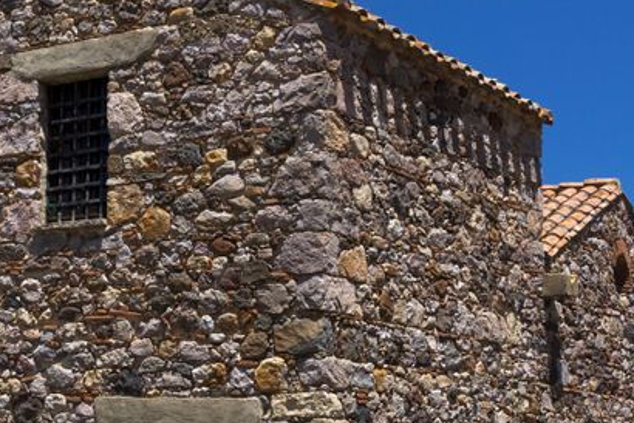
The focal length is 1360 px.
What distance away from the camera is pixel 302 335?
1080 centimetres

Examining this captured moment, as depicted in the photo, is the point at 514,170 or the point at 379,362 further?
the point at 514,170

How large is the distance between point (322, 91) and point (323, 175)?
2.28ft

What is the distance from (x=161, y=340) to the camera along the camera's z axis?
11.4 meters

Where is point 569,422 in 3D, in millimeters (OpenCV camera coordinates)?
(2726, 2293, 15015)

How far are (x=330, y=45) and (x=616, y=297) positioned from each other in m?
6.82

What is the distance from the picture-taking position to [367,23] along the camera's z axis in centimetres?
1166

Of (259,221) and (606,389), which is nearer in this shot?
(259,221)

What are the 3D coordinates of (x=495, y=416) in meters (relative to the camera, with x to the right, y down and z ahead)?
(1.73, 2.00, 13.41)

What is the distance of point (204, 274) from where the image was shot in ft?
37.1

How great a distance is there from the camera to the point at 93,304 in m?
11.8

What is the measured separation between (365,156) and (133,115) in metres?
2.07

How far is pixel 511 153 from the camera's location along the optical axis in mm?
14454

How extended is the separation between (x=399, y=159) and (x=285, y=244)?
1704 millimetres

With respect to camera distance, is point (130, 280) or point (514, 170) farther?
point (514, 170)

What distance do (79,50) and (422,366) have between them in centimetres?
420

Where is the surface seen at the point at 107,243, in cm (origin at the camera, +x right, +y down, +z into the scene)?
(-183, 27, 1181)

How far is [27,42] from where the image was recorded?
12545 mm

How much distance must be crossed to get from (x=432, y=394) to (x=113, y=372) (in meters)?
2.88

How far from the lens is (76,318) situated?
465 inches

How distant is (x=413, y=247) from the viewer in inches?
483
